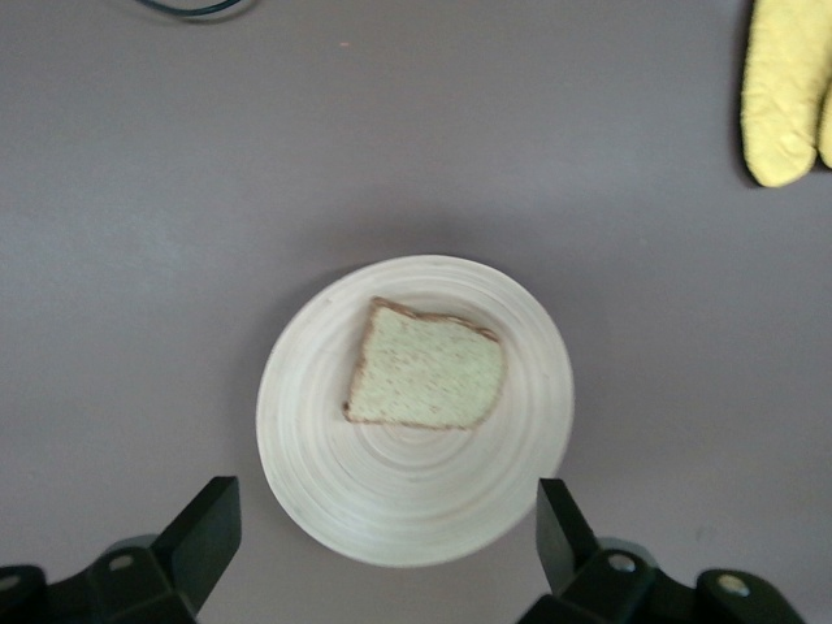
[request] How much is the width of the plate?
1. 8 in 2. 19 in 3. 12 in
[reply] 3
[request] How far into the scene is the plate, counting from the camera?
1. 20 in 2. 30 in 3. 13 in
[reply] 1
